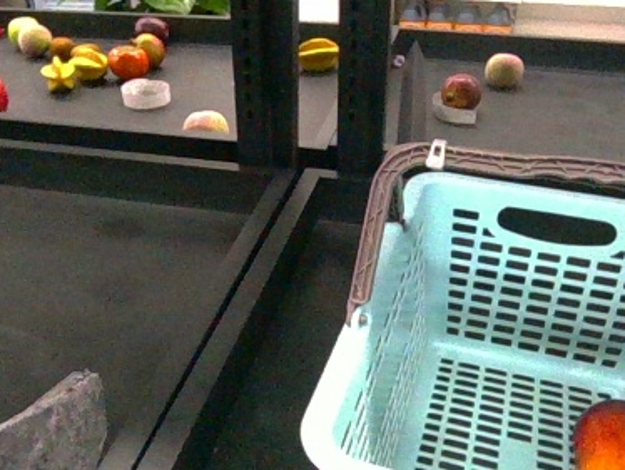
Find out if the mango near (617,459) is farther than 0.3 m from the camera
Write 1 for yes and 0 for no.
1
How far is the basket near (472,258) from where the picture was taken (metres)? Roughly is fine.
0.67 m
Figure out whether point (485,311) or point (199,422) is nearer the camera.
point (199,422)
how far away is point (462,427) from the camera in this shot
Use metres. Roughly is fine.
0.63 m
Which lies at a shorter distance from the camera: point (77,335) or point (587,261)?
point (587,261)
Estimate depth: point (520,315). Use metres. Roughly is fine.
0.69 m
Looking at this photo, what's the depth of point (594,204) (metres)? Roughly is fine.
0.62 m
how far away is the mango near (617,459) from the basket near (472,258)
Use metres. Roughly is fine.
0.23 m
